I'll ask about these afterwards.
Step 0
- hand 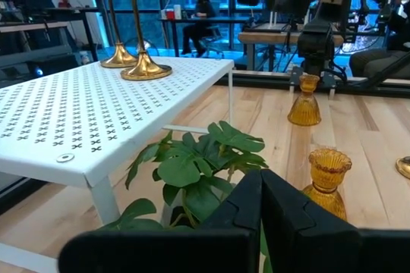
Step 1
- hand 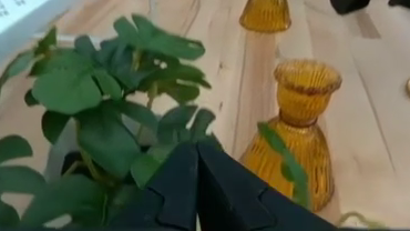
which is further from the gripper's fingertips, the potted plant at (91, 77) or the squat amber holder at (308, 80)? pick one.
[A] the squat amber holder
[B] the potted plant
A

